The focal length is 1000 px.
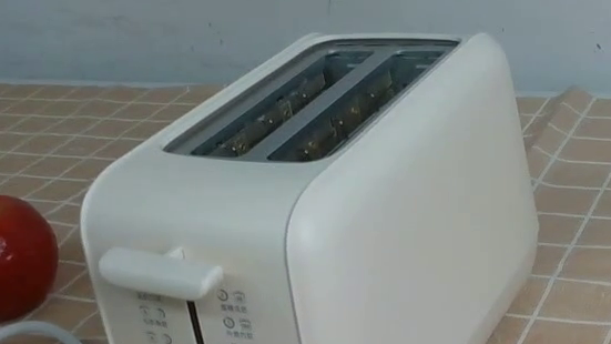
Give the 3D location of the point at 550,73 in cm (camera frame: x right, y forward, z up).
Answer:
(20.7, 83.4, 8.4)

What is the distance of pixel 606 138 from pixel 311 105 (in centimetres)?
34.8

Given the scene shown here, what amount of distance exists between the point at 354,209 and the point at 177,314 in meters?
0.087

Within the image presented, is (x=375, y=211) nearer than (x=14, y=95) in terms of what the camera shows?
Yes

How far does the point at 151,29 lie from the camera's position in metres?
1.038

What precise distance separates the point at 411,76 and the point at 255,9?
1.539 feet

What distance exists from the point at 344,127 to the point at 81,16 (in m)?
0.673

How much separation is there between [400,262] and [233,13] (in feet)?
1.922

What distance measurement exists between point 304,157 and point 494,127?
113 mm

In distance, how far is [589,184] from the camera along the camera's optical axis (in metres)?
0.693

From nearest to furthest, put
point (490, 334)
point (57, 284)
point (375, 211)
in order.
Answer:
point (375, 211), point (490, 334), point (57, 284)

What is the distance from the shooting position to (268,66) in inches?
21.07

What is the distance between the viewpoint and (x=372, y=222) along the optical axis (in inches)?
16.18

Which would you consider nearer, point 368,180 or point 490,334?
point 368,180

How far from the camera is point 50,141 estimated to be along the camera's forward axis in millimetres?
1006

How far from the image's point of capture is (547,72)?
0.835 meters

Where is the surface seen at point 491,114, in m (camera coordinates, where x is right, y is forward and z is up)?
(0.094, 0.500, 0.029)

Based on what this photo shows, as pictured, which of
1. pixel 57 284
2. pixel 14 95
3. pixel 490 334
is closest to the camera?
pixel 490 334

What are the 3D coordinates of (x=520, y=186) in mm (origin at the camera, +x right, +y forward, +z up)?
(116, 535, -8)

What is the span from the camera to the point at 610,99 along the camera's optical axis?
81.2cm

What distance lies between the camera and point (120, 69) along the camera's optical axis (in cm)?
109.0

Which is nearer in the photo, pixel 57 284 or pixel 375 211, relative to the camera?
pixel 375 211

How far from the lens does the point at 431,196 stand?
45.0 centimetres
